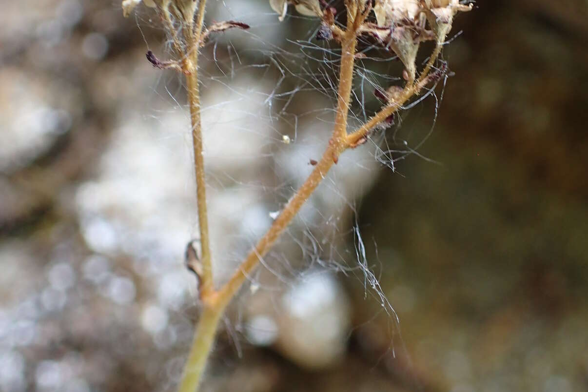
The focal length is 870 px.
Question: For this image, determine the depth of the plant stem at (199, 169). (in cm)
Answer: 7.3cm

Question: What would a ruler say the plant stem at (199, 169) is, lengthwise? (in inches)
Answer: 0.8in

